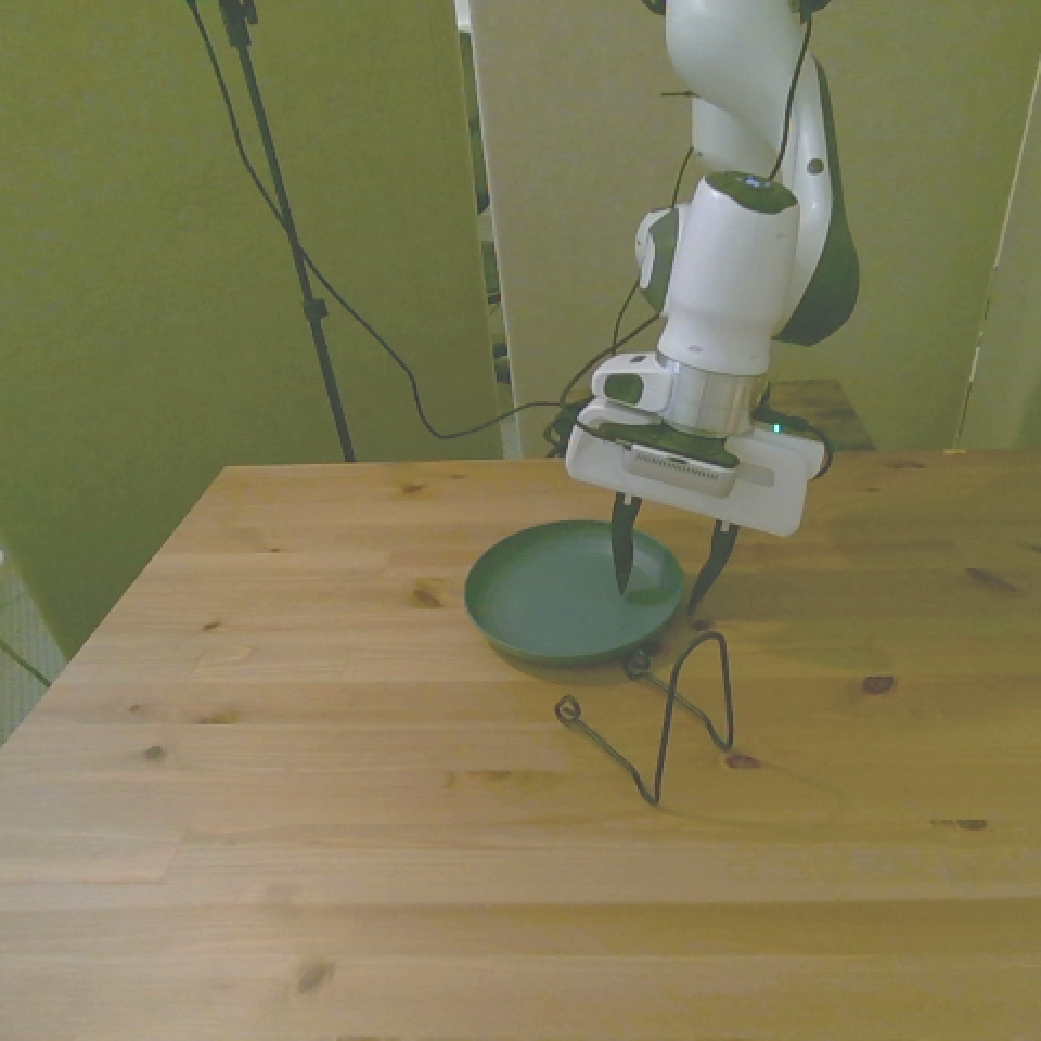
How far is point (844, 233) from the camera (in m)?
0.685
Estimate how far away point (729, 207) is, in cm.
57.2
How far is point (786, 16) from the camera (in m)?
0.705
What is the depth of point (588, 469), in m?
0.700
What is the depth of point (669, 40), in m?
0.735
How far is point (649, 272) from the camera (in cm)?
65.8
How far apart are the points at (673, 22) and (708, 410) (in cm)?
35.8
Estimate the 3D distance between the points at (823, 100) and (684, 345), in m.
0.278
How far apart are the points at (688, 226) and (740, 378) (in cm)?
11.4
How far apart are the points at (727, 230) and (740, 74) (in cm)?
23.1
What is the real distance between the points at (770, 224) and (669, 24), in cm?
28.0
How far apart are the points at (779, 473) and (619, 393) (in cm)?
14.0
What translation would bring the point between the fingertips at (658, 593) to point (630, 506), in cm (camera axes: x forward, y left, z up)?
-3.9, 2.6, 7.7
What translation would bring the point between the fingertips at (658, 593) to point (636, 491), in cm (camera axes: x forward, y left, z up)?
-5.2, 2.1, 8.9
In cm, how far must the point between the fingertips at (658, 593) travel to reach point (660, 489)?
10.9
